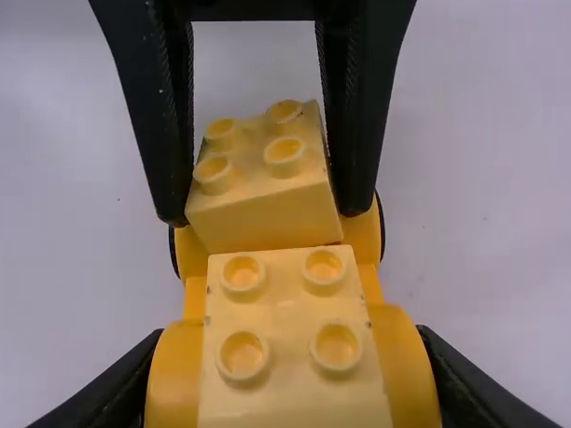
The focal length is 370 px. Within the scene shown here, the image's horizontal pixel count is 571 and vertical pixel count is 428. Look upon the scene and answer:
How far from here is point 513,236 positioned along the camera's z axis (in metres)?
0.130

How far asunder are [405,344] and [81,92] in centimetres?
20.6

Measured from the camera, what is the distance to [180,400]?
0.216 feet

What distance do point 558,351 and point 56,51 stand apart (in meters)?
0.292

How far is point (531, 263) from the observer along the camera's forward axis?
0.402 feet

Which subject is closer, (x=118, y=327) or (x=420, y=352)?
(x=420, y=352)

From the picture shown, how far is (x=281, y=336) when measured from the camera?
0.071 m

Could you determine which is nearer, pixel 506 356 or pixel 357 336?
pixel 357 336

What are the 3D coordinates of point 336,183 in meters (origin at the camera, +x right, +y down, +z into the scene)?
(0.012, -0.007, 0.089)

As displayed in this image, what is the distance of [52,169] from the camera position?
160mm

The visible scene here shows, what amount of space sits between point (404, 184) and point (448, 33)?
14.1 cm

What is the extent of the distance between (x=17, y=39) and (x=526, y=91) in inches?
12.26

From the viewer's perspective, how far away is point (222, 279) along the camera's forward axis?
0.078m

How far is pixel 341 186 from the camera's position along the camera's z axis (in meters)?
0.088

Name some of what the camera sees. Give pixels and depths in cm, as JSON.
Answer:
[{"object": "studded yellow brick", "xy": [268, 198], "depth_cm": 8.5}]

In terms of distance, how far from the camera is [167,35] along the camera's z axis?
7.3cm

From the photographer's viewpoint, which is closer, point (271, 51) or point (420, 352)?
point (420, 352)

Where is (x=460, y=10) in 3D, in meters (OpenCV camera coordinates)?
(0.120, -0.140, 0.249)
